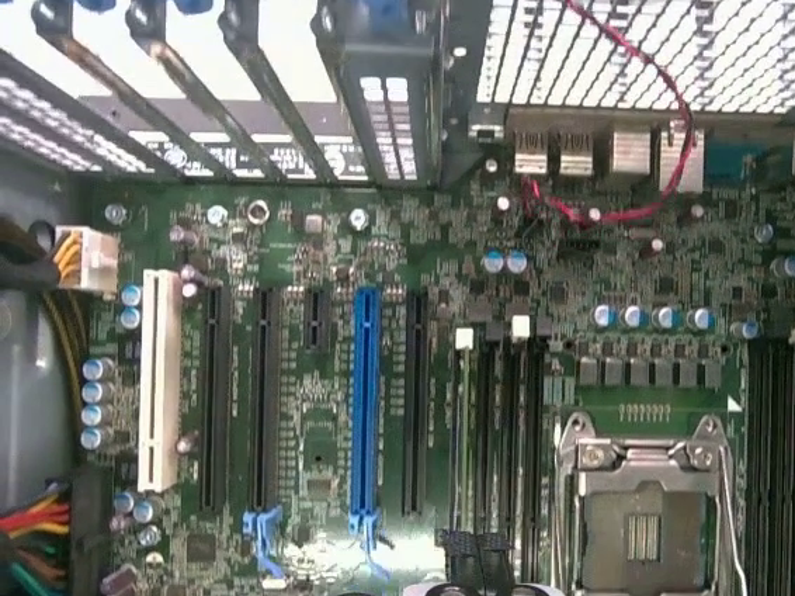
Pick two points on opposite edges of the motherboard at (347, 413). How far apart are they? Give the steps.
Physical span ≈ 27.3 cm
Opposite edges: (84, 431), (745, 387)
Apparent span = sqrt((745 - 84)^2 + (431 - 387)^2) = 662 px
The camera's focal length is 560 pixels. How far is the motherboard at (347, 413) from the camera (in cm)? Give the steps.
Distance = focal length * physical span / apparent span = 560 * 27.3 / 662 = 23.1 cm
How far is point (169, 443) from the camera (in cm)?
21.9
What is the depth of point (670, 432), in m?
0.233
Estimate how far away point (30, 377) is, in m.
0.206
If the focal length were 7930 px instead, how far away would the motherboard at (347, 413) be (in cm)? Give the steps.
Distance = focal length * physical span / apparent span = 7930 * 27.3 / 662 = 327.0 cm
